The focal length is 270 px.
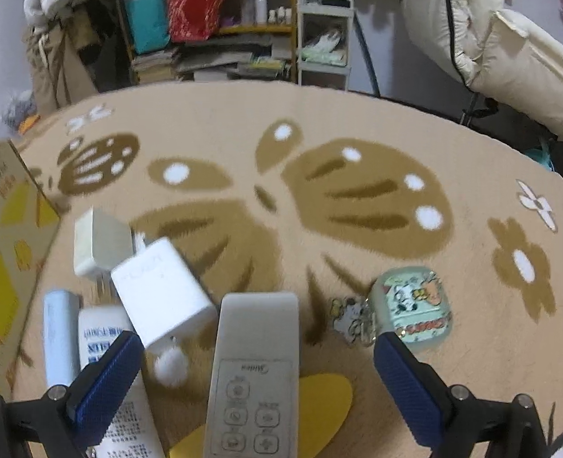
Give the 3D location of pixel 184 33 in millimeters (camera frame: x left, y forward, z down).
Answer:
(324, 758, -715)

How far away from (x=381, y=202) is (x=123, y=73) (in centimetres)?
130.1

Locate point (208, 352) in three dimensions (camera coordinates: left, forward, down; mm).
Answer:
(46, 160, 79)

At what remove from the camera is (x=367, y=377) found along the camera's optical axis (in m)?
0.147

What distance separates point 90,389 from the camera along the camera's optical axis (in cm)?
5.6

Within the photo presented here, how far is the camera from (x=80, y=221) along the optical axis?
0.168 meters

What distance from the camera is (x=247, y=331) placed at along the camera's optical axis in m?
0.151

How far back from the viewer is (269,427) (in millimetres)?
113

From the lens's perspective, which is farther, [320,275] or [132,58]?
[132,58]

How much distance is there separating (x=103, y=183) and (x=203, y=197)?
4.84 inches

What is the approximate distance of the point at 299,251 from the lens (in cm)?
20.5

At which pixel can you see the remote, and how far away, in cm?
(254, 377), 13.2 cm

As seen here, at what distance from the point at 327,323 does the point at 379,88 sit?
135.7 centimetres

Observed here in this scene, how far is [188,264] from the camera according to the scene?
198mm

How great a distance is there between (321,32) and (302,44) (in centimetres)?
12.3

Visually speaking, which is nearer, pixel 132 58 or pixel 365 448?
pixel 365 448

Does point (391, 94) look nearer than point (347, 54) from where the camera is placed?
No

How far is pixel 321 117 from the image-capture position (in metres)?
0.332
